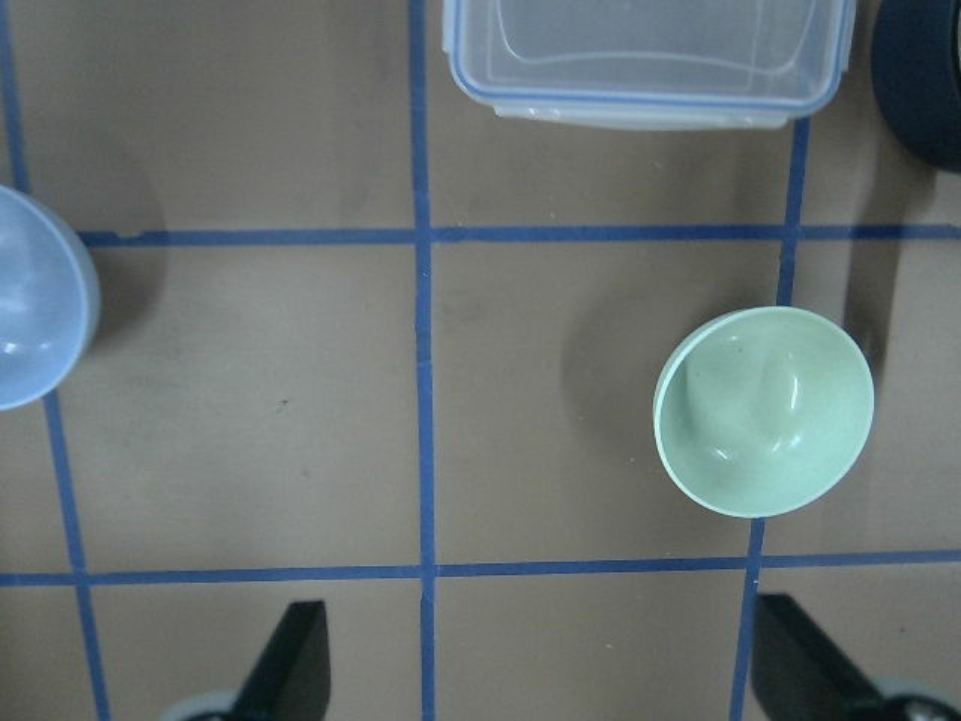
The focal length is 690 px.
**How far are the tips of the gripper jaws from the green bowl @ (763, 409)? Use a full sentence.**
From the fingertips, the distance to the green bowl @ (763, 409) comes to 14.2 in.

